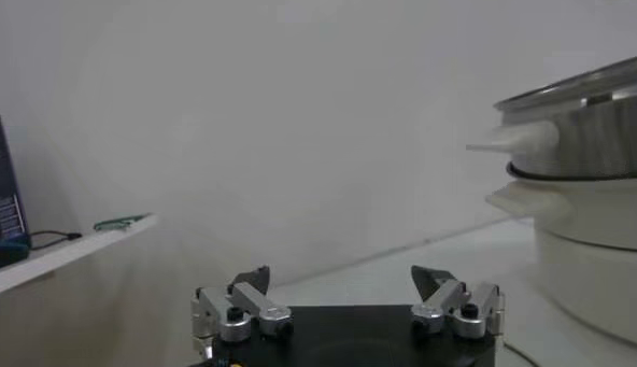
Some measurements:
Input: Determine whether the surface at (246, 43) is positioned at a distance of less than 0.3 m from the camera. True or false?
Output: False
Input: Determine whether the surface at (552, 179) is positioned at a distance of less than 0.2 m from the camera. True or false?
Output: False
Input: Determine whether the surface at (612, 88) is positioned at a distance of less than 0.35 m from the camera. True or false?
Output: True
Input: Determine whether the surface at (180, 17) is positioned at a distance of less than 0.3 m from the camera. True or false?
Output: False
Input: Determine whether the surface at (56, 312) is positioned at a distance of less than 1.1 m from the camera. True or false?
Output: True
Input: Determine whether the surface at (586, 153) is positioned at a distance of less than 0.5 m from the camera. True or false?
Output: True
